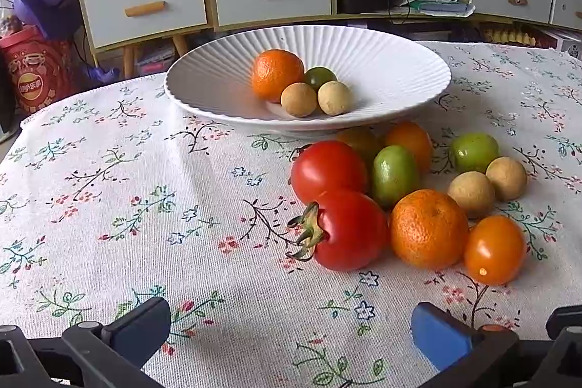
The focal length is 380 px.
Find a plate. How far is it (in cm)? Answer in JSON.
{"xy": [210, 70], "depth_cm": 28.3}
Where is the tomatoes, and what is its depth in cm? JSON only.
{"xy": [348, 229], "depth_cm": 15.3}
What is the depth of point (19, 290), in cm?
16.3
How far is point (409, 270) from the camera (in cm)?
16.6
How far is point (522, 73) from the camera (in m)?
0.36
